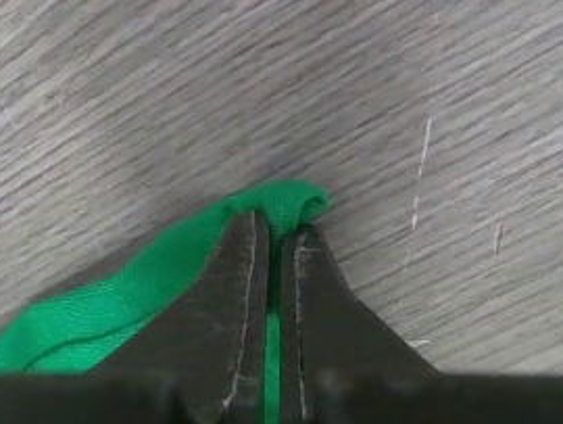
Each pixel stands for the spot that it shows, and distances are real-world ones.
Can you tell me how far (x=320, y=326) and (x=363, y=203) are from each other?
0.183 feet

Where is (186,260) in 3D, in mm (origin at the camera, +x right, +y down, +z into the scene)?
(-18, 9, 154)

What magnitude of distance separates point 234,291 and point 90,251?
2.53 inches

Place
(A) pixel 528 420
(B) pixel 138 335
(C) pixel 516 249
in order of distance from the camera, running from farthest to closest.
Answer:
(C) pixel 516 249, (B) pixel 138 335, (A) pixel 528 420

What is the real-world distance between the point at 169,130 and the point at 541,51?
2.64 inches

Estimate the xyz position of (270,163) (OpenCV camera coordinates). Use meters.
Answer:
(-0.002, -0.009, 0.149)

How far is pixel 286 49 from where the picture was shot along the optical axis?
0.142 meters

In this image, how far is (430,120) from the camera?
141mm

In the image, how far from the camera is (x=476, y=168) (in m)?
0.142

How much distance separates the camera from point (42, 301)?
0.166m

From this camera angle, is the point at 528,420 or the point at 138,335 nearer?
the point at 528,420

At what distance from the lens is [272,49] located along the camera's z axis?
142 mm

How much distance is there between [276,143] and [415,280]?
3.6cm

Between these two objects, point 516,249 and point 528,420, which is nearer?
point 528,420

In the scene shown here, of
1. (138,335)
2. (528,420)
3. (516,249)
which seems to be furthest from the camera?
(516,249)

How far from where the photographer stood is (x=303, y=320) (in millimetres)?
96

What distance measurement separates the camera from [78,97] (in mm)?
153

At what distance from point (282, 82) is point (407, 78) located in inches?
0.87

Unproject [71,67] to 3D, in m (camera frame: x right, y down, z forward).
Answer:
(-0.039, -0.027, 0.151)

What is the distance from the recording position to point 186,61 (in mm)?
146

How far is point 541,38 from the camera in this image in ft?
0.436

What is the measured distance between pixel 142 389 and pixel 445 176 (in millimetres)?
111

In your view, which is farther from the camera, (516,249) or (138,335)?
(516,249)
